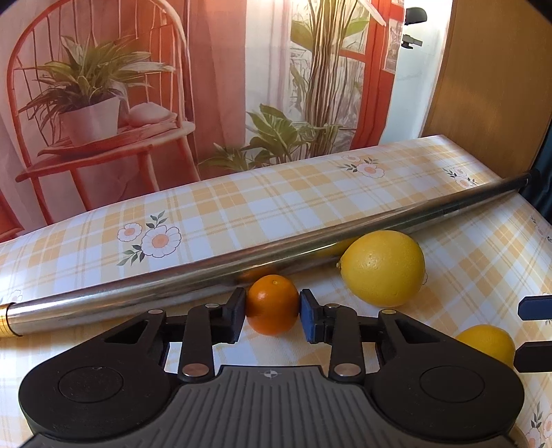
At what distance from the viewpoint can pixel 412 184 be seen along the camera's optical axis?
0.947 feet

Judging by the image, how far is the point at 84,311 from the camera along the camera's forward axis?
136 millimetres

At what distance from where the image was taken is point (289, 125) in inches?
21.06

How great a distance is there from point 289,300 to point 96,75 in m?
0.489

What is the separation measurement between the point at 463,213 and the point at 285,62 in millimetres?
413

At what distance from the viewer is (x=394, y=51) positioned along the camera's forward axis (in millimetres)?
444

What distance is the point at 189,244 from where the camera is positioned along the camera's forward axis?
0.212m

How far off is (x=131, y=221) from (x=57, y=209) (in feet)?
1.469

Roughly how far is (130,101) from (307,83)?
35.6cm

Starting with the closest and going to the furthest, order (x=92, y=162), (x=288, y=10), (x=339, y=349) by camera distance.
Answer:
(x=339, y=349) → (x=288, y=10) → (x=92, y=162)

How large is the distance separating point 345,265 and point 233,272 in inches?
2.95

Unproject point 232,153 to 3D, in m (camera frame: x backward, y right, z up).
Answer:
(-0.550, -0.084, 0.173)

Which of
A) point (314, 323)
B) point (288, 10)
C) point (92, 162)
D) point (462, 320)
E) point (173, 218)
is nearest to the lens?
point (314, 323)

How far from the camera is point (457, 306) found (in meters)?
0.167

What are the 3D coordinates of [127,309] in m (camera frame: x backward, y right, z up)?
(-0.147, -0.095, -0.051)

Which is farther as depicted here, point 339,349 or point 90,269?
point 90,269

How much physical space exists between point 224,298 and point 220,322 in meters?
0.071

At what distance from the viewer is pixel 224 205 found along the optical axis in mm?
248

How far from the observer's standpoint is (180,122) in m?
0.458

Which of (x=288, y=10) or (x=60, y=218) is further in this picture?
(x=60, y=218)

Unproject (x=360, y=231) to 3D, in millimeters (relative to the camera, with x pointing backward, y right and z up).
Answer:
(-187, 68, 1)

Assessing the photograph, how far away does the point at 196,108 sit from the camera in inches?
17.70

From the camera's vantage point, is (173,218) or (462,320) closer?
(462,320)
